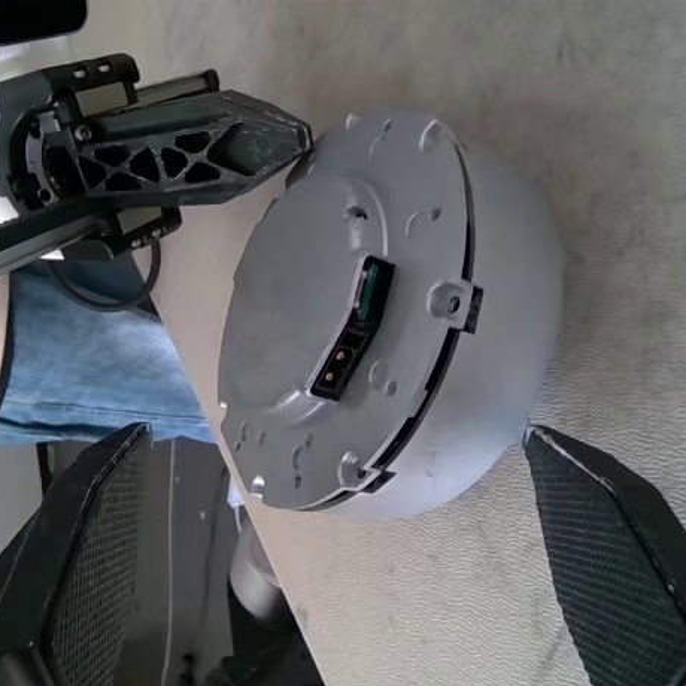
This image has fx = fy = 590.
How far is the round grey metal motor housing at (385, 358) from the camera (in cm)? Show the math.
Actual size: about 7.9 cm
Edge pixels: (356, 514), (431, 117)
Size in pixels = sqrt((431 - 356)^2 + (514 - 117)^2) = 404 px
Distance = focal length * actual size / size in pixels = 590 * 7.9 / 404 = 11.5 cm
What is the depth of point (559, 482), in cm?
9.0
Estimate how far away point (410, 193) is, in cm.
11.3
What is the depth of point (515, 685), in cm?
13.3
